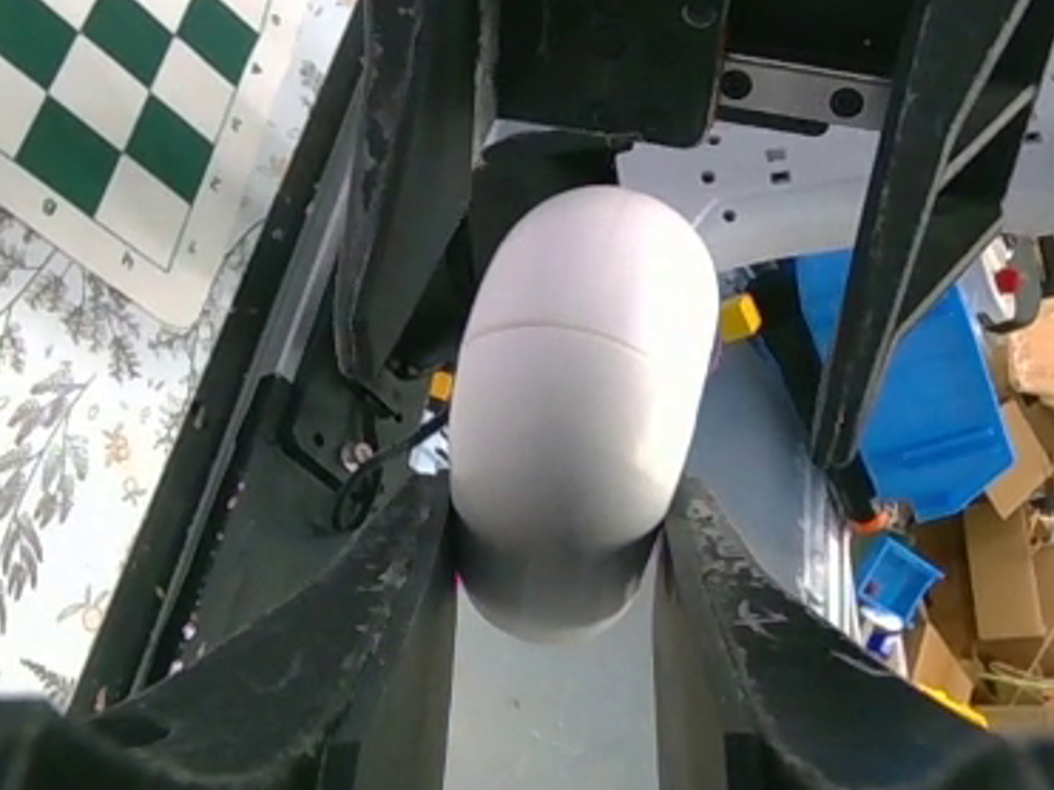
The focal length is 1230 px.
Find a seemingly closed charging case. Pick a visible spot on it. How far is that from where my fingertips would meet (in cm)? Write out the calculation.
Where the fingertips would meet: pixel (550, 500), depth: about 14.9 cm
Seemingly closed charging case: pixel (586, 396), depth: about 12.8 cm
Forward = object depth - fingertip depth = 12.8 - 14.9 = -2.1 cm
Right of the fingertips: about 0.4 cm
Down from the fingertips: about -1.3 cm
Straight-line distance = sqrt(forward^2 + right^2 + down^2) = sqrt((-2.1)^2 + 0.4^2 + (-1.3)^2) = 2.5 cm
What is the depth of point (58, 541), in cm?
42.4
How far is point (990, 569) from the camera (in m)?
3.536
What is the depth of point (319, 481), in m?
0.536
